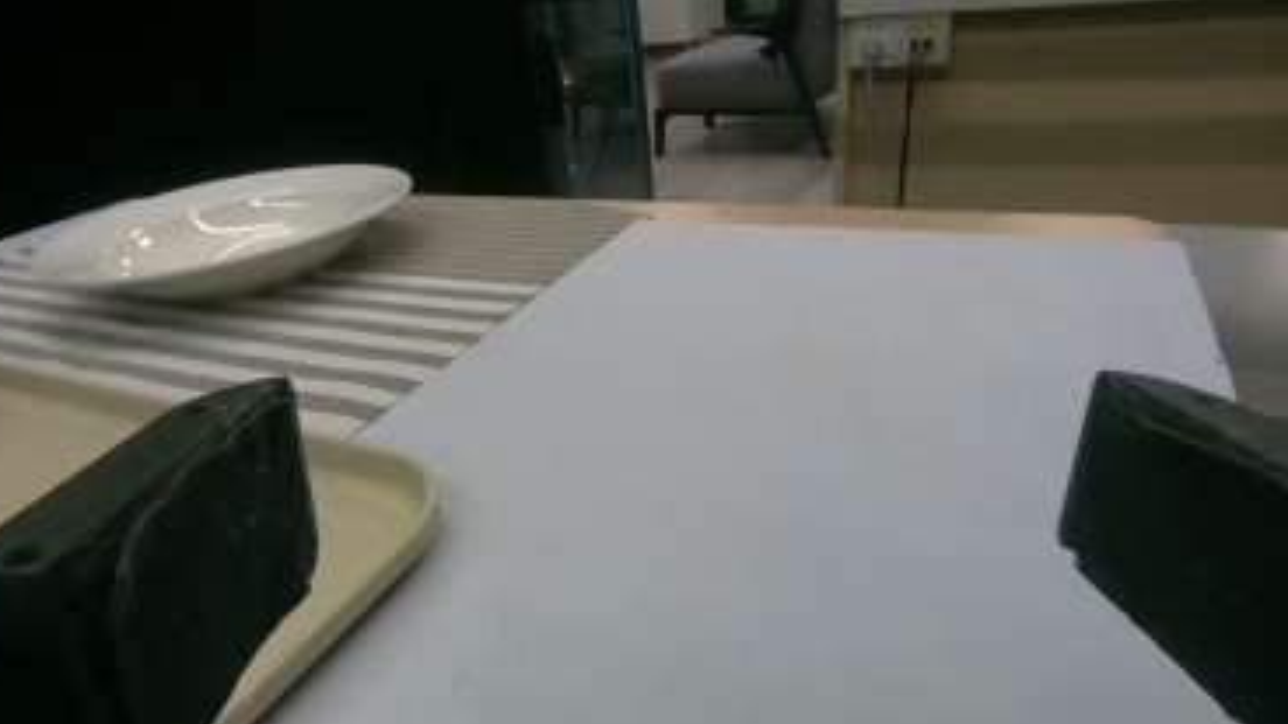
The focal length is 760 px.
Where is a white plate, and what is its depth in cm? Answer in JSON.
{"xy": [215, 239], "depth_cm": 50.3}
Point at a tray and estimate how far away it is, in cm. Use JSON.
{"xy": [8, 424], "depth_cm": 31.9}
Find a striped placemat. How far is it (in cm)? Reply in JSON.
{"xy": [449, 260], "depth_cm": 45.0}
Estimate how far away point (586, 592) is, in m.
0.206
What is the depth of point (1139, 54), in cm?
124.1
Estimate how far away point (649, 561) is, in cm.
21.4
